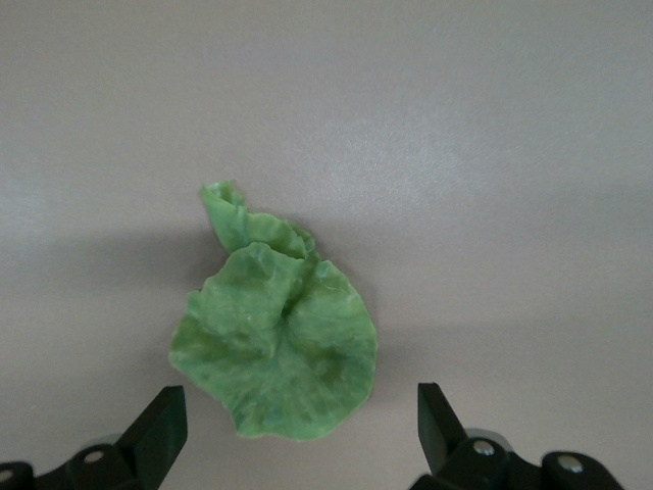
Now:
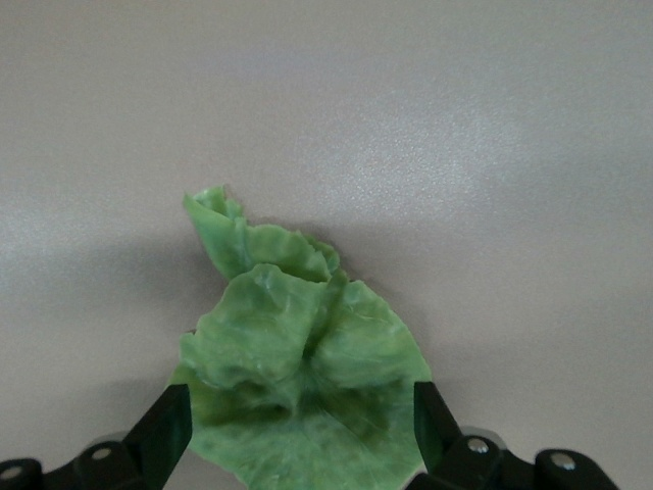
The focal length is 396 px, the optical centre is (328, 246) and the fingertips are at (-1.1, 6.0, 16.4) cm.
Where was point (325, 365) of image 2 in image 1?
[297, 321]
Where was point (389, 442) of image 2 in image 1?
[341, 382]
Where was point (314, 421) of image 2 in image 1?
[287, 362]
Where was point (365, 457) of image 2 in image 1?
[322, 391]
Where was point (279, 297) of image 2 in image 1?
[267, 267]
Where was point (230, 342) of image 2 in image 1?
[227, 299]
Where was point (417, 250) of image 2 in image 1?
[373, 241]
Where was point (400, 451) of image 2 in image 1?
[349, 389]
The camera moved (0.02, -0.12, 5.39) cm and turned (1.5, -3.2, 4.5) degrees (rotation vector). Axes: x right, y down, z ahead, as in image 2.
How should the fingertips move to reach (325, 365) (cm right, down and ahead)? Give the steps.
Match in image 1: (297, 321)
Lens distortion: small
Corrected for the turn = (297, 321) rotated by (-1.5, 3.2, -4.5) degrees = (325, 333)
Parallax in y = 333 − 365 = -32 px
Pixels from centre = 333 − 246 = 87 px
Depth = (focal length × move down − pixels from centre × move ahead) / parallax = (396 × (-0.12) − 87 × 5.39) / (-32) = (-47.52 − 468.93) / (-32) = -516.45 / (-32) = 16.1 cm
Right of the camera = (x − centre x) × depth / focal length = (325 − 328) × 16.1 / 396 = -0.1 cm
Down from the camera = (y − centre y) × depth / focal length = (365 − 246) × 16.1 / 396 = 4.8 cm
From the fingertips = (right, down, depth) − fingertips = (-0.1, 4.8, 16.1) − (-1.1, 6.0, 16.4) = (1.0, -1.2, -0.3) cm
Between the fingers? maybe
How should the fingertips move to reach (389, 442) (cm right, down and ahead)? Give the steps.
Match in image 1: (341, 382)
Lens distortion: small
Corrected for the turn = (341, 382) rotated by (-1.5, 3.2, -4.5) degrees = (375, 392)
Parallax in y = 392 − 442 = -50 px
Pixels from centre = 392 − 246 = 146 px
Depth = (focal length × move down − pixels from centre × move ahead) / parallax = (396 × (-0.12) − 146 × 5.39) / (-50) = (-47.52 − 786.94) / (-50) = -834.46 / (-50) = 16.7 cm
Right of the camera = (x − centre x) × depth / focal length = (389 − 328) × 16.7 / 396 = 2.6 cm
Down from the camera = (y − centre y) × depth / focal length = (442 − 246) × 16.7 / 396 = 8.3 cm
From the fingertips = (right, down, depth) − fingertips = (2.6, 8.3, 16.7) − (-1.1, 6.0, 16.4) = (3.7, 2.3, 0.3) cm
Between the fingers? no
